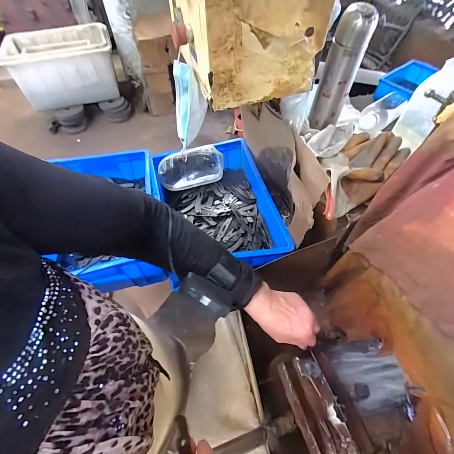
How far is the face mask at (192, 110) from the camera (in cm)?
56.7
